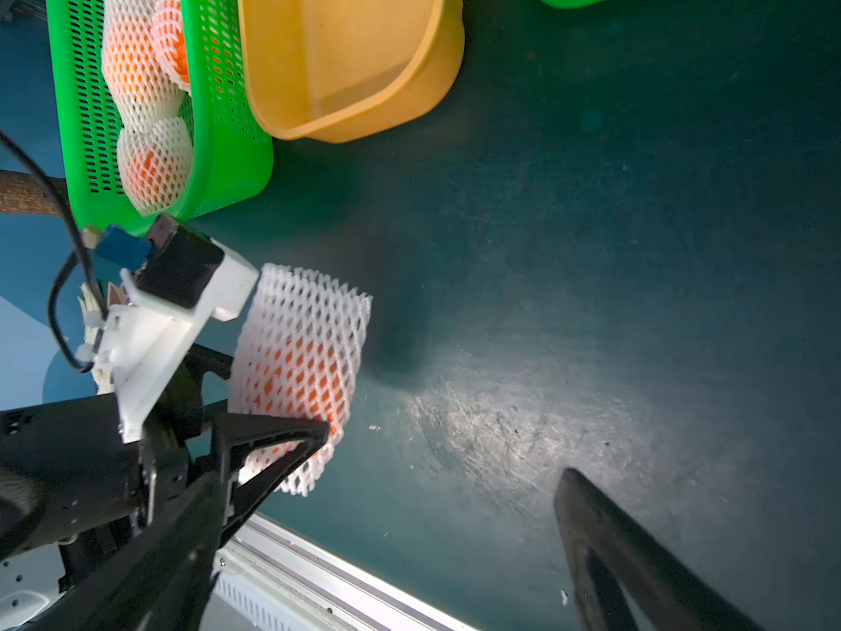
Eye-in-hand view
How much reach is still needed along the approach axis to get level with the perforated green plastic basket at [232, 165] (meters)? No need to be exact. About 0.25 m.
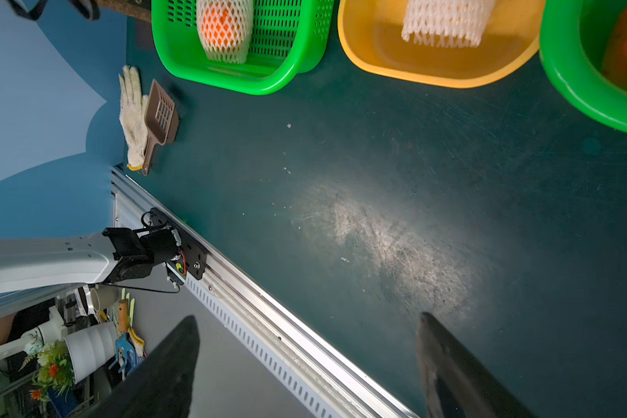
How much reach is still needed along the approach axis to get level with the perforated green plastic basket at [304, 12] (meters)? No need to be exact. About 0.22 m.
